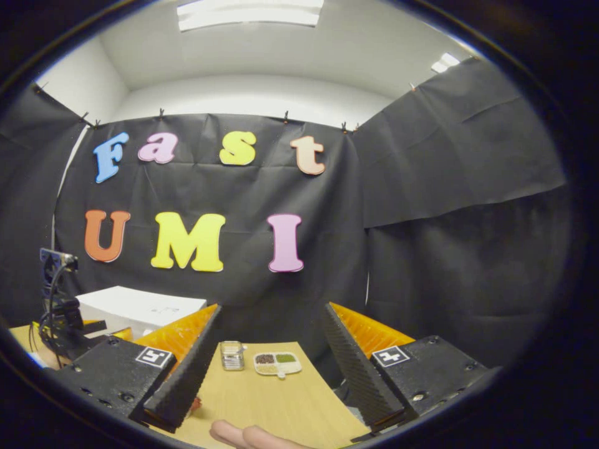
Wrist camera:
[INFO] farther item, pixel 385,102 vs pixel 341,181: Pixel 385,102.
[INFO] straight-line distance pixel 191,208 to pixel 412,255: 1.051 metres.
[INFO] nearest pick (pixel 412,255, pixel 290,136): Pixel 412,255.
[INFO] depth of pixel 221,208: 0.913 metres.
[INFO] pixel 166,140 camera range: 0.851 metres.
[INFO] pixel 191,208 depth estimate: 0.857 metres.
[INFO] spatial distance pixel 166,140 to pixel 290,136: 0.742 metres.
